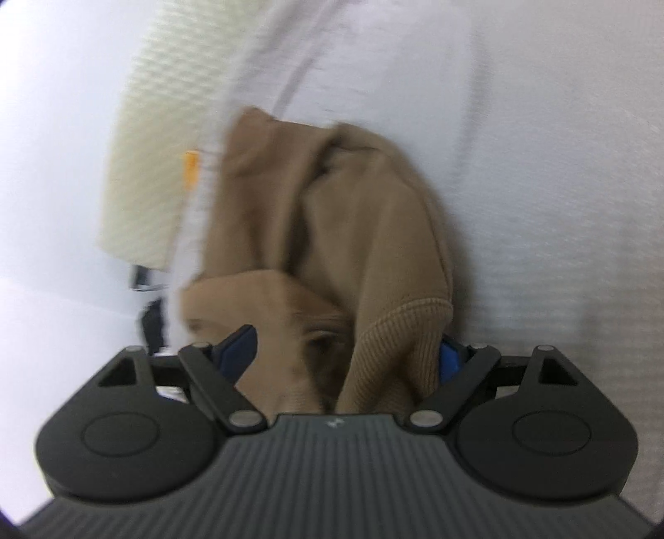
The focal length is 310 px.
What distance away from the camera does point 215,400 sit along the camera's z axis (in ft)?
0.208

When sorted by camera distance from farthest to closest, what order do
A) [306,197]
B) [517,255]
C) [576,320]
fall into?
[306,197] > [517,255] > [576,320]

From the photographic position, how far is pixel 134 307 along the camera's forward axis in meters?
1.393

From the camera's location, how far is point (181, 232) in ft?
3.111

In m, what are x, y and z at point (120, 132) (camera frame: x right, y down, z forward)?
(-0.776, -0.456, 0.836)

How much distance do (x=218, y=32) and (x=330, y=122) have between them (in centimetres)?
70.9

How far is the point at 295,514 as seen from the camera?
34 mm

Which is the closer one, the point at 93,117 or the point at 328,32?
the point at 328,32

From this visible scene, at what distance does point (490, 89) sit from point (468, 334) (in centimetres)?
16.7

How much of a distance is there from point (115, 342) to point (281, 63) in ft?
4.940

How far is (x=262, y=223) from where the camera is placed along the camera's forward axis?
1.253ft

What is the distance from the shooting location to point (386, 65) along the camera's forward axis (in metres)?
0.322

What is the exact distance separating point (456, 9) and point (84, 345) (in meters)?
1.804

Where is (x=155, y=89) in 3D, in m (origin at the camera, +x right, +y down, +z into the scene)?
(-0.613, -0.573, 0.788)

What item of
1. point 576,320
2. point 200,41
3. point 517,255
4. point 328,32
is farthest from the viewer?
point 200,41

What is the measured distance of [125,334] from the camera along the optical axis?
1331mm

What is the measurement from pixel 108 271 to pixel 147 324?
335 mm

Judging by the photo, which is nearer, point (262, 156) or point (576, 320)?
point (576, 320)

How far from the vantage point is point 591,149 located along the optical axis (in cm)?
11.0

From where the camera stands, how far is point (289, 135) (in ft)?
1.352

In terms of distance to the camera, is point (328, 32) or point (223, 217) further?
point (328, 32)

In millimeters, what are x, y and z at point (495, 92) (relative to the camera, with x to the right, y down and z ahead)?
(108, -115, 170)

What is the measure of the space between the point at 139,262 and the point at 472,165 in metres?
1.381
